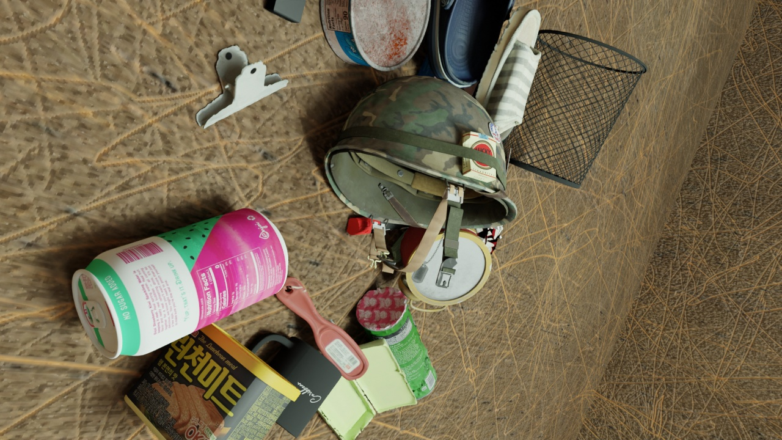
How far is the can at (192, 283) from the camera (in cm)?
48.9
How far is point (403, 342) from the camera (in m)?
0.801
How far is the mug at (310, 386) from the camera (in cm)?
65.3
